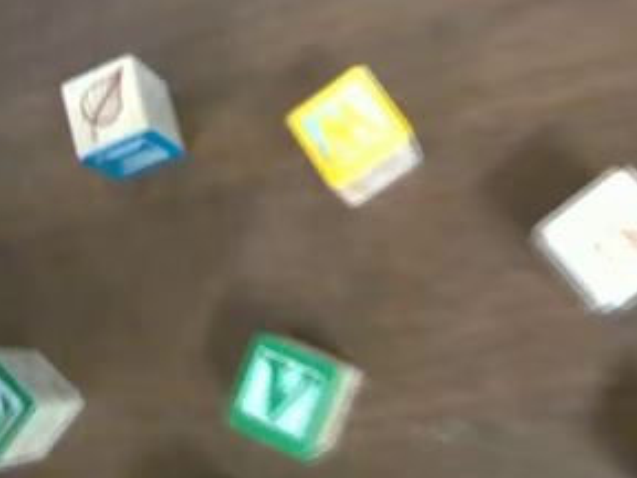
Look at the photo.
Q: To decrease the gap between the block located at (x=348, y=125) and the cube located at (x=127, y=133) by moving only the block located at (x=348, y=125), do I sweep it right or left in the image?
A: left
Q: To tow the block located at (x=348, y=125) over to the cube located at (x=127, y=133), which way should the robot drag it, right or left?
A: left
